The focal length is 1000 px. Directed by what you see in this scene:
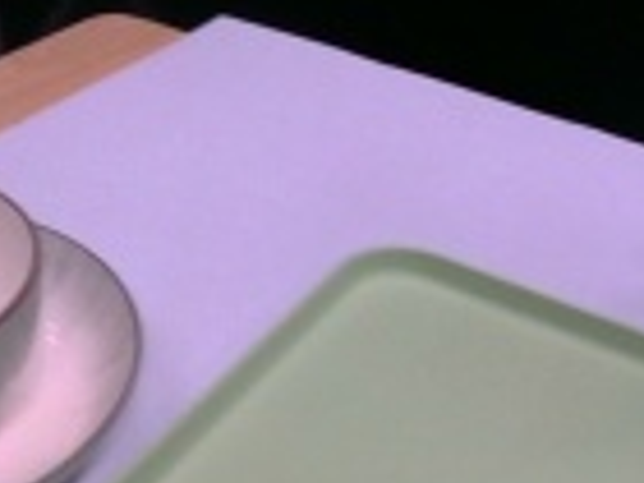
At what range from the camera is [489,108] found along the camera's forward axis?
620mm

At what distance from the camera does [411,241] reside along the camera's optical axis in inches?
19.23

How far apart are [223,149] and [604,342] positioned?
23.3cm

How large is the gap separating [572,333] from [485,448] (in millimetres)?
85

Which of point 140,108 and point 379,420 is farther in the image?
point 140,108

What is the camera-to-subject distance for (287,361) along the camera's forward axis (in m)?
0.403

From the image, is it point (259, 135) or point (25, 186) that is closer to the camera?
point (25, 186)

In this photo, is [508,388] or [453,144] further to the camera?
[453,144]

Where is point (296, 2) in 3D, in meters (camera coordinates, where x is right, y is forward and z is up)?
(-0.031, 1.282, 0.299)

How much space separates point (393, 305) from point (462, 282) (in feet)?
0.115

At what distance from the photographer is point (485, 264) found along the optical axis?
47.6 cm

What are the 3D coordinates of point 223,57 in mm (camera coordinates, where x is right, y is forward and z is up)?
(-63, 648, 116)

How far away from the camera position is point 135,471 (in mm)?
334

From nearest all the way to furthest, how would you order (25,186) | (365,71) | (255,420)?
(255,420)
(25,186)
(365,71)

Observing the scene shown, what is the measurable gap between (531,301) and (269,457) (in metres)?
0.147

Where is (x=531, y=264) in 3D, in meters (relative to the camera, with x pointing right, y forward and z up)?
(0.101, 0.479, -0.012)

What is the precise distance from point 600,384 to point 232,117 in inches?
10.75

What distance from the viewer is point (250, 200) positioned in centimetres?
50.9

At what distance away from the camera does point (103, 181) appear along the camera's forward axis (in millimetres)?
511

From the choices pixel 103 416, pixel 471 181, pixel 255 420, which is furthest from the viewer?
pixel 471 181

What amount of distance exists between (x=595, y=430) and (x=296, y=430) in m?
0.117

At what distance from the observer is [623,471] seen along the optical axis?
0.366 meters

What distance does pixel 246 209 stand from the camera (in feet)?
1.642
